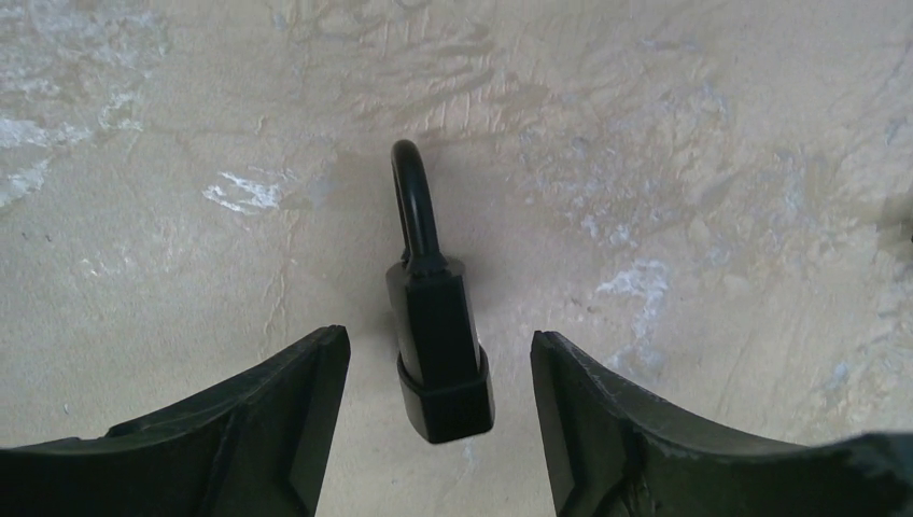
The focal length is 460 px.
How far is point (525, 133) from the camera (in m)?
0.176
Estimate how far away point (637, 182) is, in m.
0.188
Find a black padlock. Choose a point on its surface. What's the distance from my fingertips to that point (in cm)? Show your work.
Where the fingertips would meet: at (438, 338), depth ≈ 14.8 cm
Black padlock: at (435, 333), depth ≈ 12.9 cm
Ahead = object depth − fingertip depth = 12.9 − 14.8 = -1.9 cm
Right of the fingertips ≈ 0.0 cm
Down from the fingertips ≈ -0.4 cm
Distance = √(ahead² + right² + down²) = √((-1.9)² + 0.0² + (-0.4)²) = 1.9 cm
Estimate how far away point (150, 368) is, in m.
0.168
